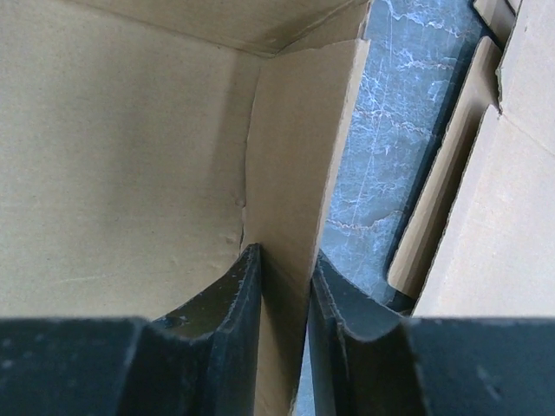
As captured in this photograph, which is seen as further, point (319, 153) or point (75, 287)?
point (75, 287)

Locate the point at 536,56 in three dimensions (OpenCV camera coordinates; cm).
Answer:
(18.8, -11.0, 26.5)

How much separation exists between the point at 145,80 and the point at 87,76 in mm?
19

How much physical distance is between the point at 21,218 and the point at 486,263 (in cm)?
30.2

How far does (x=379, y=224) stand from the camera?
21.7cm

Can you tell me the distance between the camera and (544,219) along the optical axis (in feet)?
1.087

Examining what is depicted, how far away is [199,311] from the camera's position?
82 millimetres

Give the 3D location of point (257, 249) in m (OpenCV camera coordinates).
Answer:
(-0.007, 0.015, 0.140)

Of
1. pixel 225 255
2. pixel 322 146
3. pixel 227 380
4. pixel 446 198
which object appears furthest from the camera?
pixel 446 198

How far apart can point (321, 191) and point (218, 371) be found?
0.061 meters

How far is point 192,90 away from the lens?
0.143 meters

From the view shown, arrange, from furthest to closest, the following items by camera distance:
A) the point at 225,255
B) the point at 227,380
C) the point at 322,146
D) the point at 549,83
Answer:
1. the point at 549,83
2. the point at 225,255
3. the point at 322,146
4. the point at 227,380

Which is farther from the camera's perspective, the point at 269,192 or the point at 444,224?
the point at 444,224

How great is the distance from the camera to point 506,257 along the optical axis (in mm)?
307

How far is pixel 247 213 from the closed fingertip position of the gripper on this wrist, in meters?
0.024

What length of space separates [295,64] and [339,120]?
0.035 meters

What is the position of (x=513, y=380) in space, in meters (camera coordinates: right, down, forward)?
(0.019, 0.014, 0.030)

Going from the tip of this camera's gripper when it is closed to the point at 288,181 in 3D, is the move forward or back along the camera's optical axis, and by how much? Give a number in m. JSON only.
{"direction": "back", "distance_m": 0.021}

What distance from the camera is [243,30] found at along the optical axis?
5.56 inches

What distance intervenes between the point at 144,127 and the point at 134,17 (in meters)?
0.037

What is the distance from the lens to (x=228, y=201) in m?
0.161

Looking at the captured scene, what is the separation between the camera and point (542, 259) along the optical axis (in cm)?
34.9

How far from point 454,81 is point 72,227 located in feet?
0.726

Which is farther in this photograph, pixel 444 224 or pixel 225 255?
pixel 444 224

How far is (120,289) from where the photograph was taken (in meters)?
0.145

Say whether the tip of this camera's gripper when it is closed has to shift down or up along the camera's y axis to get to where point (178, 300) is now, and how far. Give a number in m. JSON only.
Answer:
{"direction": "down", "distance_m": 0.022}

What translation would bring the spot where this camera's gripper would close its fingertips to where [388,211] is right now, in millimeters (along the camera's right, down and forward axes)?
(63, -15, 70)
